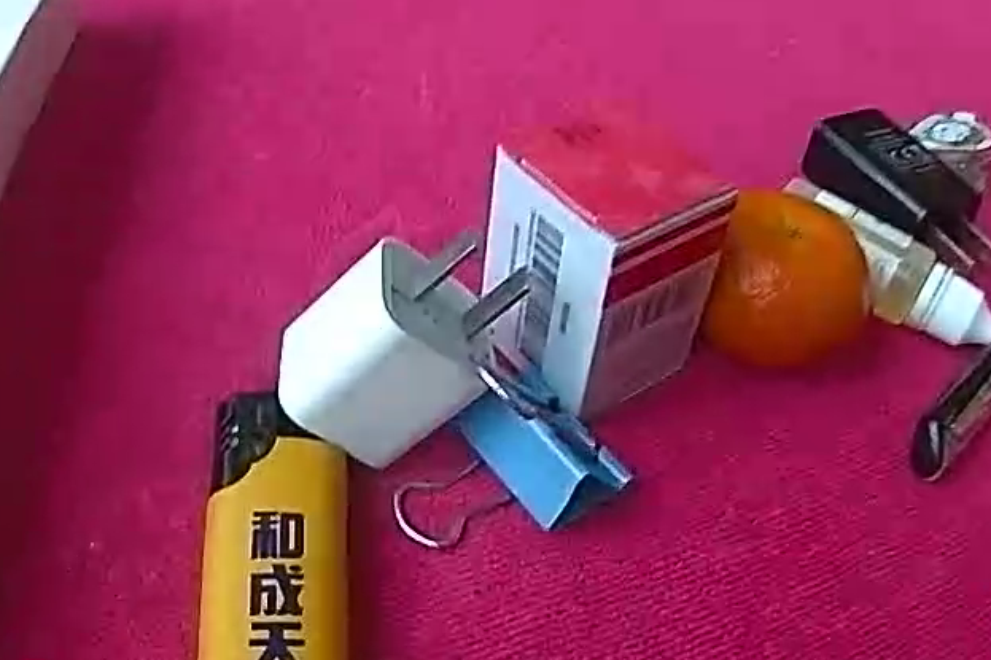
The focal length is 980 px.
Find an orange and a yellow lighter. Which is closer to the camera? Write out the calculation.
Orange: at (794, 287), depth ~ 19.1 cm
Yellow lighter: at (274, 566), depth ~ 15.0 cm
Compare the depths: 15.0 < 19.1
Answer: yellow lighter
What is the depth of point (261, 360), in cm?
19.2
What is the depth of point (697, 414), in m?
0.20
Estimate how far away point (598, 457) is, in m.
0.18
